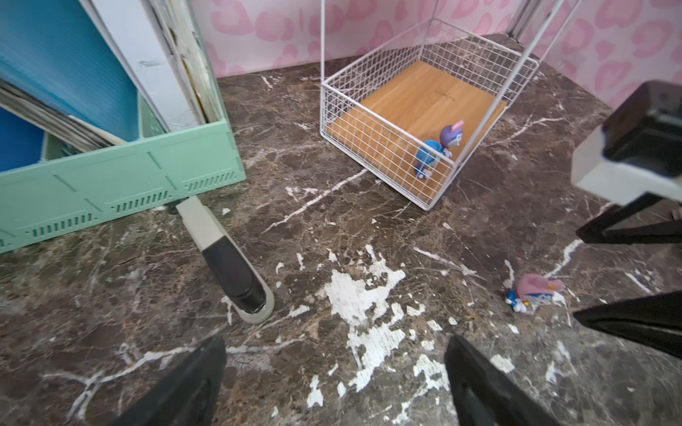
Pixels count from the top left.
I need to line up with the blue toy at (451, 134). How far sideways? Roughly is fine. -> The sideways correction needed to align the end effector with the blue toy at (451, 134) is 6 inches right.
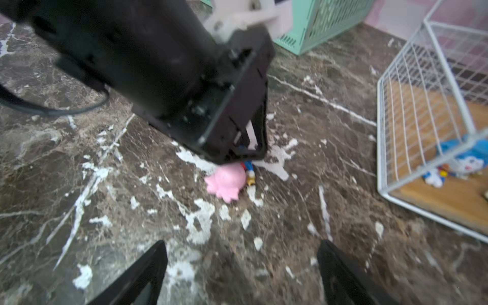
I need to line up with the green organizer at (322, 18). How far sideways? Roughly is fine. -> The sideways correction needed to align the end effector with the green organizer at (322, 18) is 5 inches right.
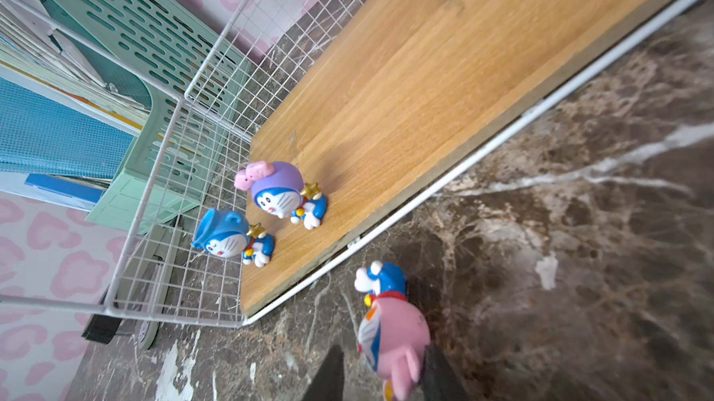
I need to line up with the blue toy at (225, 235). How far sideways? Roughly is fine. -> The sideways correction needed to align the end effector with the blue toy at (225, 235) is 4 inches left.
